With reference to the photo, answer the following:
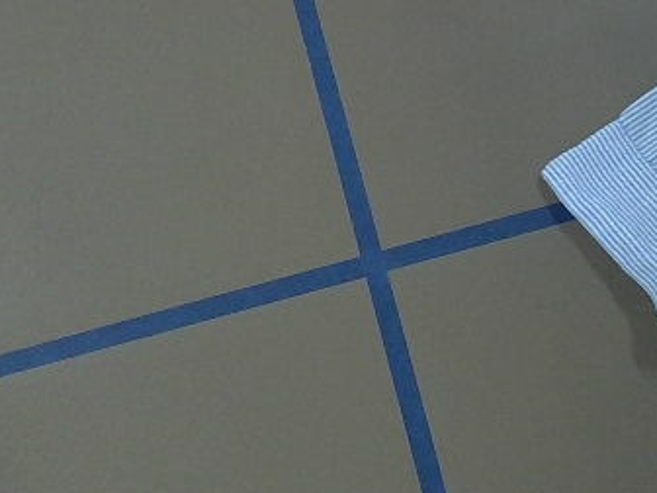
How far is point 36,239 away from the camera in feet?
1.40

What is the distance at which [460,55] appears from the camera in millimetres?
424

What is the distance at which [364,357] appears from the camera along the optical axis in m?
0.40

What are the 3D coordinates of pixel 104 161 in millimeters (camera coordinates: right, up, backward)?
(-102, 39, -432)

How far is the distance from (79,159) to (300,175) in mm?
103

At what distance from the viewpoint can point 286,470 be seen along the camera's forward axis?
0.39 metres

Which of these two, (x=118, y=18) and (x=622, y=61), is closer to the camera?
(x=622, y=61)

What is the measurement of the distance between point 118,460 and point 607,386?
0.689ft

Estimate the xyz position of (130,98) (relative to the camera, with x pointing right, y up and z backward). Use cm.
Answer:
(-9.2, 6.9, -43.8)

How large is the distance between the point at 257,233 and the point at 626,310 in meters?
0.17

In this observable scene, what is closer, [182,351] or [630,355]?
[630,355]

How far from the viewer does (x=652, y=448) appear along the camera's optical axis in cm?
37.0

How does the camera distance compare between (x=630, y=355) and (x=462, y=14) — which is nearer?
(x=630, y=355)

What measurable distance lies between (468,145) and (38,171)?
198mm

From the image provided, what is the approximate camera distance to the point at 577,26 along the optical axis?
420 mm

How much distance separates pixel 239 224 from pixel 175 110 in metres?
0.06

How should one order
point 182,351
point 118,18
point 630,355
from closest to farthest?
point 630,355
point 182,351
point 118,18

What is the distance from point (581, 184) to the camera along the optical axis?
1.296ft

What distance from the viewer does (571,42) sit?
0.42 meters

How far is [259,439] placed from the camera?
1.286 ft

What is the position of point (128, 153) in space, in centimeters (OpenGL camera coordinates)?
(-9.2, 4.3, -43.1)

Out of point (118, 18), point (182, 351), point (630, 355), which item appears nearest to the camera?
point (630, 355)

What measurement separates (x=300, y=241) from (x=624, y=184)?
0.15m
